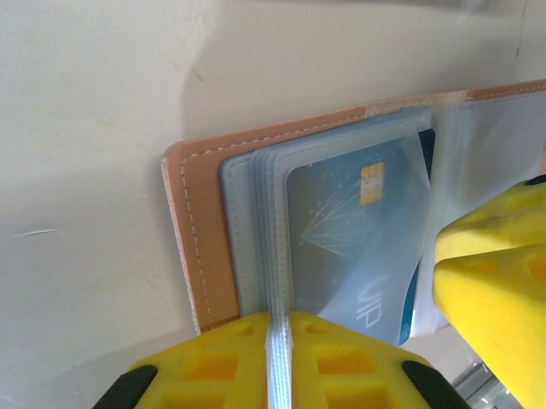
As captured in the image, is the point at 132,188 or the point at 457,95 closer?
the point at 132,188

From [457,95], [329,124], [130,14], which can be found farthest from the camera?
[457,95]

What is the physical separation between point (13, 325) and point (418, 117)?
0.114m

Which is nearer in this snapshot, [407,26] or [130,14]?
[130,14]

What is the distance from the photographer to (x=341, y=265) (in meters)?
0.098

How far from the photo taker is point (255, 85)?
7.8cm

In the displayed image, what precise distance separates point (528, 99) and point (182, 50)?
0.452 feet

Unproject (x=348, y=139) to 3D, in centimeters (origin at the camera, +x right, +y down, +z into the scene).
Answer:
(1.9, -1.7, 8.6)

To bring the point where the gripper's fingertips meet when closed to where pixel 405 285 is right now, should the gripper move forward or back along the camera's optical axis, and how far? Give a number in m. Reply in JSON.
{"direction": "forward", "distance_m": 0.026}

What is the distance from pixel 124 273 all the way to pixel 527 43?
168mm

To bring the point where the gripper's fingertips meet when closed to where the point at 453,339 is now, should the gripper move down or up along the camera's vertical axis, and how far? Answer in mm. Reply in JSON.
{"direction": "down", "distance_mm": 43}

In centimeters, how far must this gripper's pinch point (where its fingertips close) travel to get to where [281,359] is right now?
1.1

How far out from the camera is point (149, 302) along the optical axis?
0.268ft

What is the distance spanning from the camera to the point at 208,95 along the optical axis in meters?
0.073

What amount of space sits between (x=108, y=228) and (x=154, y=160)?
0.018 m

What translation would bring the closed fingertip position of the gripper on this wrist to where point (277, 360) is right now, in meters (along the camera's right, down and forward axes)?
(0.000, 0.011, 0.004)

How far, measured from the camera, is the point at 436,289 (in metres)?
0.094

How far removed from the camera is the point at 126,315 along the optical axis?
0.262ft

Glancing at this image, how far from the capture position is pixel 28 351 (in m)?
0.071

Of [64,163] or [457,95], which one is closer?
[64,163]

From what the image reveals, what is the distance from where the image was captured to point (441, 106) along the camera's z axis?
0.109m

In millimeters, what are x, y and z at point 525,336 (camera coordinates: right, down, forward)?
(52, 27, 68)

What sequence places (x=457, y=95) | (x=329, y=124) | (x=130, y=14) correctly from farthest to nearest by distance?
(x=457, y=95) → (x=329, y=124) → (x=130, y=14)

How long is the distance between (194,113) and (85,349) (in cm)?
6.0

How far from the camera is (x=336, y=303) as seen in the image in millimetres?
102

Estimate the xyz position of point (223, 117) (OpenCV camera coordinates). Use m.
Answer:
(-0.011, -0.020, 0.077)
